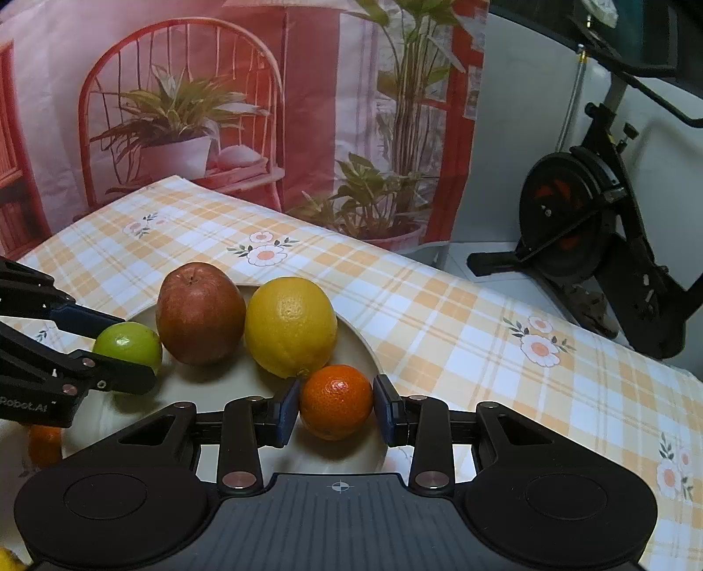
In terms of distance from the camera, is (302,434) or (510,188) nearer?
(302,434)

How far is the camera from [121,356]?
0.158 metres

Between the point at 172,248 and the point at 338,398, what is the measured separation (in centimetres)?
28.8

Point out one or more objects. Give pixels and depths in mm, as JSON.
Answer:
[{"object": "small orange", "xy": [336, 401], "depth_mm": 130}]

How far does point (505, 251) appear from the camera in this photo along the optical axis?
1296 mm

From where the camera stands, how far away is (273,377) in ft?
0.659

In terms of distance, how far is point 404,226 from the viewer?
0.840m

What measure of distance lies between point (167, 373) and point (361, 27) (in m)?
0.685

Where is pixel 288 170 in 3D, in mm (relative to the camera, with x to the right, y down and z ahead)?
(-103, -291, 651)

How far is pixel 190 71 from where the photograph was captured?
433 mm

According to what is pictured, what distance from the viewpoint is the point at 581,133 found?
3.063 ft

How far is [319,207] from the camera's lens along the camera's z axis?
0.730 metres

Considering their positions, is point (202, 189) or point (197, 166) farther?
point (197, 166)

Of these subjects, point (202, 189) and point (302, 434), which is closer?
point (302, 434)

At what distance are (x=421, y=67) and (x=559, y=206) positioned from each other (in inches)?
27.59

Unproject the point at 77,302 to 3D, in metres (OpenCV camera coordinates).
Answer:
(-0.262, -0.005, 0.255)

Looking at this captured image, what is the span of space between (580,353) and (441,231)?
2.407 feet

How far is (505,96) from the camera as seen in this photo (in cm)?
90.8
